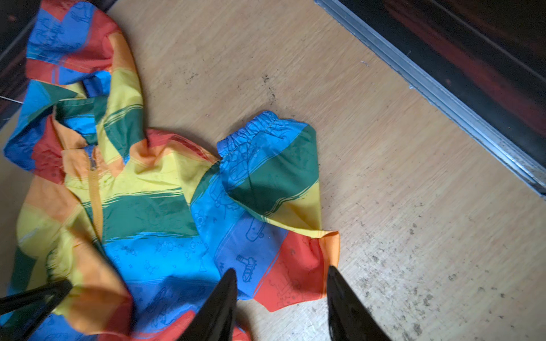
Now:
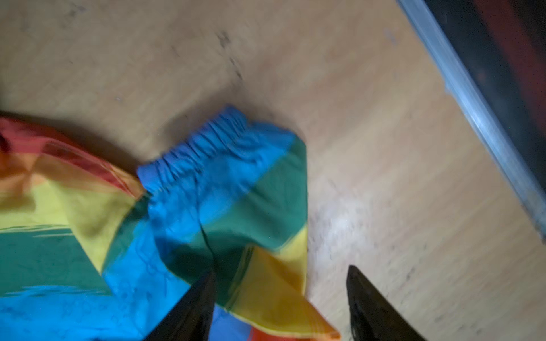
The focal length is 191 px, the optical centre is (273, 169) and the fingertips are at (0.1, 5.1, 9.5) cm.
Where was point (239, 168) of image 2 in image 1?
[272, 140]
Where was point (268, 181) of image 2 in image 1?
[290, 150]
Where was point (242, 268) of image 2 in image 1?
[274, 209]
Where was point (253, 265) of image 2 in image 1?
[281, 209]
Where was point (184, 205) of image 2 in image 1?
[240, 161]
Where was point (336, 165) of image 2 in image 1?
[338, 143]
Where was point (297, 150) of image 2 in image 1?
[308, 130]
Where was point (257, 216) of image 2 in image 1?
[283, 170]
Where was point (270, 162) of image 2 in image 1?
[291, 137]
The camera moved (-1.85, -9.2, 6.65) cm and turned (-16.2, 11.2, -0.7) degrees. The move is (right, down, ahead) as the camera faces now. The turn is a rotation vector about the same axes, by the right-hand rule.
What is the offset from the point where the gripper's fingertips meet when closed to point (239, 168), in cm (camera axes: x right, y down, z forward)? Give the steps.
In image 1: (272, 140)
Lens distortion: small
With the camera's turn undone = (272, 140) rotated by (16.2, -11.2, 0.7) degrees = (233, 79)
Parallax in y = 79 - 168 = -89 px
Pixels from centre = 79 - 169 = -90 px
Depth = (focal length × move down - pixels from centre × move ahead) / parallax = (191 × (-9.2) - (-90) × 6.65) / (-89) = (-1757.2 - (-598.5)) / (-89) = -1158.7 / (-89) = 13.0 cm
Right of the camera = (x - centre x) × depth / focal length = (239 - 273) × 13.0 / 191 = -2.3 cm
Down from the camera = (y - centre y) × depth / focal length = (168 - 169) × 13.0 / 191 = -0.1 cm
Offset = (right, down, depth) - fingertips = (-2.3, -0.1, 13.0) - (0.1, 5.1, 9.5) = (-2.4, -5.2, 3.5) cm
Between the fingers? no
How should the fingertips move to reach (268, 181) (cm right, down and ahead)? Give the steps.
In image 1: (290, 150)
Lens distortion: small
With the camera's turn undone = (290, 150) rotated by (16.2, -11.2, 0.7) degrees = (253, 92)
Parallax in y = 92 - 181 = -89 px
Pixels from centre = 92 - 169 = -77 px
Depth = (focal length × move down - pixels from centre × move ahead) / parallax = (191 × (-9.2) - (-77) × 6.65) / (-89) = (-1757.2 - (-512.05)) / (-89) = -1245.15 / (-89) = 14.0 cm
Right of the camera = (x - centre x) × depth / focal length = (268 - 273) × 14.0 / 191 = -0.4 cm
Down from the camera = (y - centre y) × depth / focal length = (181 - 169) × 14.0 / 191 = 0.9 cm
Offset = (right, down, depth) - fingertips = (-0.4, 0.9, 14.0) - (0.1, 5.1, 9.5) = (-0.5, -4.2, 4.5) cm
Between the fingers? no
